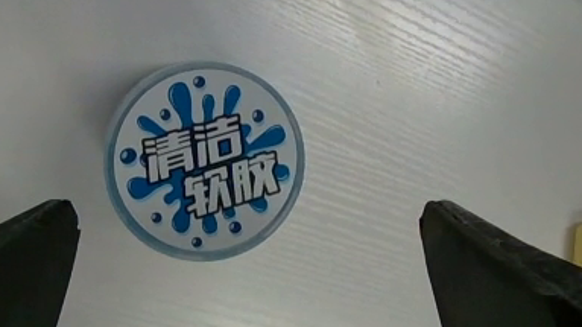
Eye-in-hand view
Does reaching the loose tape roll located at (205, 161) mean moving the hand left or right?
Left

I need the approach-axis distance from the fingertips to the loose tape roll located at (205, 161).
32 millimeters

